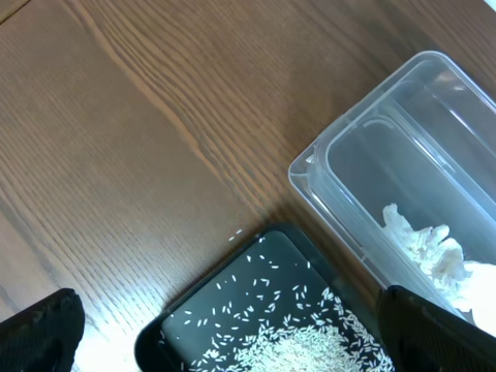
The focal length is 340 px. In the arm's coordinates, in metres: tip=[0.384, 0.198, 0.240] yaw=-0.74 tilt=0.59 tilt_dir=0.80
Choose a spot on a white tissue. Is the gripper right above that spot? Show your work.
White tissue: at (474, 284)
Spot straight below the gripper: (221, 251)
Error right in the image ≈ 0.227 m
Error up in the image ≈ -0.026 m
Image right, in the arm's axes = (cos(yaw), sin(yaw)) = (cos(-0.74), sin(-0.74)) = (0.738, -0.674)
Image up, in the arm's axes = (-sin(yaw), cos(yaw)) = (0.674, 0.738)
Move = error right × image right + error up × image up = 0.227 × (0.738, -0.674) + (-0.026) × (0.674, 0.738) = (0.150, -0.172) m
Target = tip + move = (0.384, 0.198) + (0.150, -0.172) = (0.534, 0.026) m
Distance to move = √(0.150² + (-0.172)²) = 0.228 m
Lined up (within 0.02 m)? 0.228 ≥ 0.02, so no
